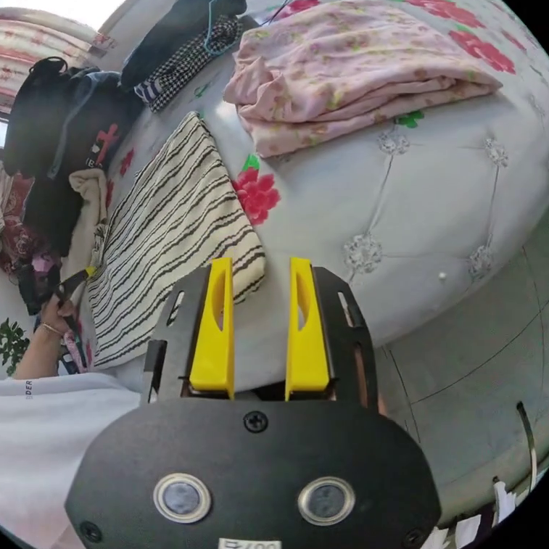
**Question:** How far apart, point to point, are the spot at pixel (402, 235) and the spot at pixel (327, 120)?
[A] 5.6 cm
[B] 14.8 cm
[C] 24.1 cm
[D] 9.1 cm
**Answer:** [B] 14.8 cm

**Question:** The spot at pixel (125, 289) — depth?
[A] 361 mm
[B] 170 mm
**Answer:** [A] 361 mm

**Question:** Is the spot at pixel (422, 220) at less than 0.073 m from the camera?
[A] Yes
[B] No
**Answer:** [B] No

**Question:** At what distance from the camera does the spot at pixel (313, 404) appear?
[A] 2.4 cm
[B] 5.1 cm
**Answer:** [B] 5.1 cm

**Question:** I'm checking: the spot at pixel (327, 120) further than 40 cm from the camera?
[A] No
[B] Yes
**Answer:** [A] No

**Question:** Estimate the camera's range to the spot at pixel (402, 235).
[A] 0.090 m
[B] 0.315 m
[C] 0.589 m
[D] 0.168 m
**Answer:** [D] 0.168 m

